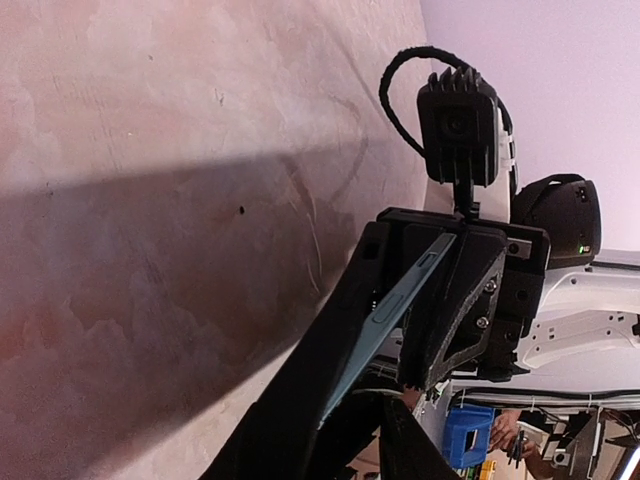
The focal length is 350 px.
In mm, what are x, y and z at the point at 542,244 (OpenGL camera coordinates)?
(117, -2, -162)

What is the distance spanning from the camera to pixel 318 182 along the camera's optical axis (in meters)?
0.203

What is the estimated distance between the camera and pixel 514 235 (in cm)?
16.9

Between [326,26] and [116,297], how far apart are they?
0.702 feet

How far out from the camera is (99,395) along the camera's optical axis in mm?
85

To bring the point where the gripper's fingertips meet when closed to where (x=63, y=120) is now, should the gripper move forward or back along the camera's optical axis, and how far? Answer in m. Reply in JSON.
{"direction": "back", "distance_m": 0.019}

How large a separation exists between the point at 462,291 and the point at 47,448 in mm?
157

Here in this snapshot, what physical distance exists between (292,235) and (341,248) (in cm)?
5.9

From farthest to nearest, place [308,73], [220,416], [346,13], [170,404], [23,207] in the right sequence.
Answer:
[346,13], [308,73], [220,416], [170,404], [23,207]

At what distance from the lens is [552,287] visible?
0.889 ft

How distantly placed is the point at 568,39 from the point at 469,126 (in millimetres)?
651

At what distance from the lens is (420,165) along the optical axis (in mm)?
437

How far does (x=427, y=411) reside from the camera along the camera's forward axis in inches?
19.58

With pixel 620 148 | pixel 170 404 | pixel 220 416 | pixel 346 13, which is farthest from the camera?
pixel 620 148

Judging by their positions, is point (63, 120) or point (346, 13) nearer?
point (63, 120)

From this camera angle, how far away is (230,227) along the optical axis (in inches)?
5.48

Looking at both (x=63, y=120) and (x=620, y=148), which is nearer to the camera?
(x=63, y=120)

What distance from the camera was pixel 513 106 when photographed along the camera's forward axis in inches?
23.04

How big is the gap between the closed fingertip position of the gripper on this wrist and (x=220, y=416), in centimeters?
6.0

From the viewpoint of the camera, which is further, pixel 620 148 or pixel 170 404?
pixel 620 148

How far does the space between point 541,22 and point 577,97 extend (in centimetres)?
16.7

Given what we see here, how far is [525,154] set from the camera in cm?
59.7

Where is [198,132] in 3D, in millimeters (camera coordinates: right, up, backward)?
(-46, 40, -122)

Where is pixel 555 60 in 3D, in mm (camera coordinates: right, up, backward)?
(456, 351, -520)

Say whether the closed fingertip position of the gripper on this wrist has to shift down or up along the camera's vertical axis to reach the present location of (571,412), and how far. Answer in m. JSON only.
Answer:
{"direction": "down", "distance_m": 0.355}

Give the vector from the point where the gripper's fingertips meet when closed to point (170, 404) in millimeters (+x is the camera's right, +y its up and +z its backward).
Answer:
(-55, -7, -14)
